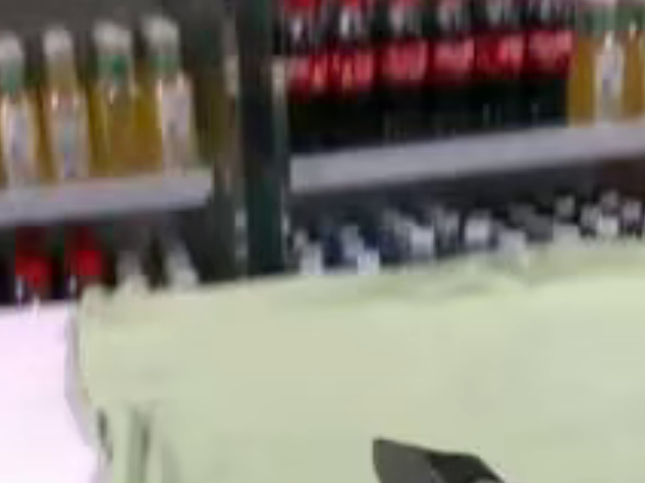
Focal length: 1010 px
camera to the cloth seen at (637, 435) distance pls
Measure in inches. approximately 19.3 inches
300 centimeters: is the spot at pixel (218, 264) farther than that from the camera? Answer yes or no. no
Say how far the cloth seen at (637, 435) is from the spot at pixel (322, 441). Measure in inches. approximately 5.5 inches
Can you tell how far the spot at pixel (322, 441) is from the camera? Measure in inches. approximately 18.9 inches
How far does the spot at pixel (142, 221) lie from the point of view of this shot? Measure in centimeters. approximately 154.9 centimeters
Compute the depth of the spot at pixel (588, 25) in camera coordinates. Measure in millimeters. approximately 1496 millimeters
